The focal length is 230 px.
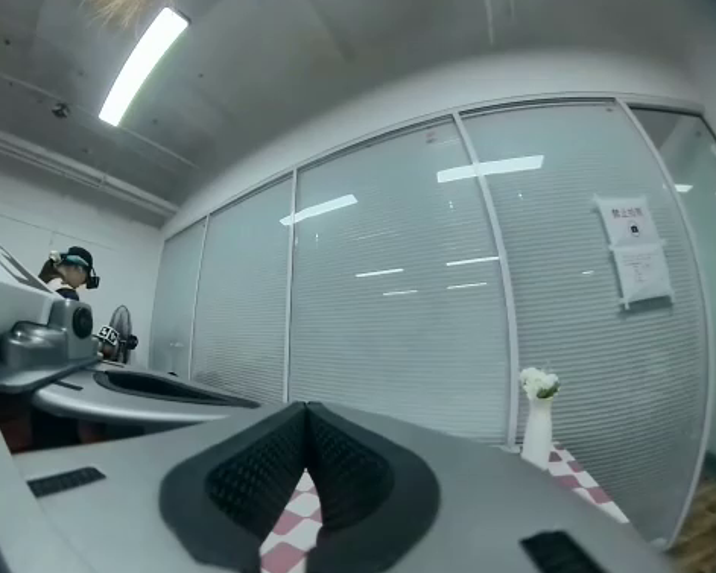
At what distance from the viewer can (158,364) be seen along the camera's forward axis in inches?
70.00

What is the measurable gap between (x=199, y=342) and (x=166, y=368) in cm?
71.9

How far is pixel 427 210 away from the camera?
1099mm

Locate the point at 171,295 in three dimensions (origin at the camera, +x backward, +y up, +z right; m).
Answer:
(-1.905, -0.090, -1.955)

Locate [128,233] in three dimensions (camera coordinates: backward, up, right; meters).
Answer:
(-1.886, 0.690, -2.744)

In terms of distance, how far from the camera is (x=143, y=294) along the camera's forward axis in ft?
6.517

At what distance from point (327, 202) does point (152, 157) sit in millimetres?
2887

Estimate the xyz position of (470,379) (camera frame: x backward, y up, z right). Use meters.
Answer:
(-0.872, -0.367, 0.465)

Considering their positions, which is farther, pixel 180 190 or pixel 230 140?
pixel 180 190

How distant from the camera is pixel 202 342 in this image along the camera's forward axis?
1531 millimetres

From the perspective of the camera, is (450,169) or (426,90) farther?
(426,90)

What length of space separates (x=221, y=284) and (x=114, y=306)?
1.604 meters

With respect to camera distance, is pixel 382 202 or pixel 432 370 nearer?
pixel 432 370

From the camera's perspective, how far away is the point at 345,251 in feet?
4.003

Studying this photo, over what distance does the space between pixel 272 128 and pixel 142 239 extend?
2.126 meters

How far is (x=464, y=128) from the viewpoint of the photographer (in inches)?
42.84

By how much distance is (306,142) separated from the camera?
1544 mm

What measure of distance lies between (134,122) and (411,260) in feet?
11.489

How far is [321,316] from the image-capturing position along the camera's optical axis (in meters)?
1.189

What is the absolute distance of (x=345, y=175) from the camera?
133.5 cm

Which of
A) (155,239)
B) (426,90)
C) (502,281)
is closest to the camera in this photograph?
(502,281)

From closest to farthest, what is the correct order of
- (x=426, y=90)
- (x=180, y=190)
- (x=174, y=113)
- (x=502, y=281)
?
(x=502, y=281) → (x=426, y=90) → (x=174, y=113) → (x=180, y=190)

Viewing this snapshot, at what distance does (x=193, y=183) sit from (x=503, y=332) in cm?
329.3
